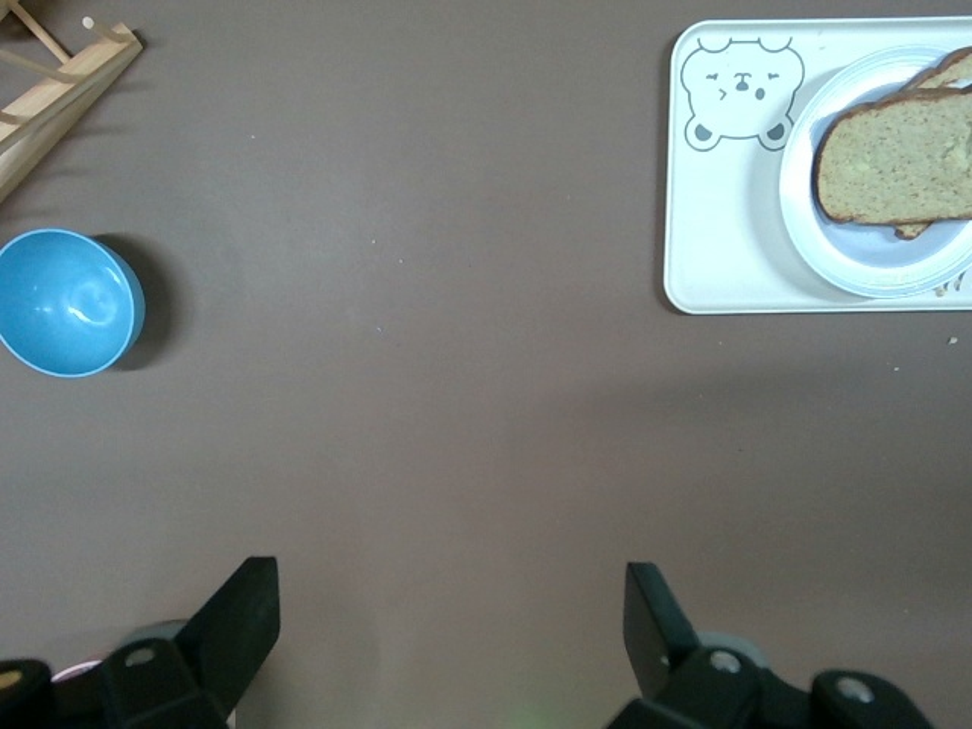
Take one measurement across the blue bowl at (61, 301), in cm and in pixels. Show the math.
Physical size ~ 13.6 cm
Edges: (72, 231), (72, 377)
Size in the image = 377 - 231 = 146 px
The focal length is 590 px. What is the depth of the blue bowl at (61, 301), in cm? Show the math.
Distance = focal length * physical size / size in the image = 590 * 13.6 / 146 = 55.0 cm
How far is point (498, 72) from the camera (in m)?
0.55
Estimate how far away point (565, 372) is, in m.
0.60
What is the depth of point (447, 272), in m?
0.58
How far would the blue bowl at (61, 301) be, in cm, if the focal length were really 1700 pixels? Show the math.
Distance = focal length * physical size / size in the image = 1700 * 13.6 / 146 = 158.4 cm
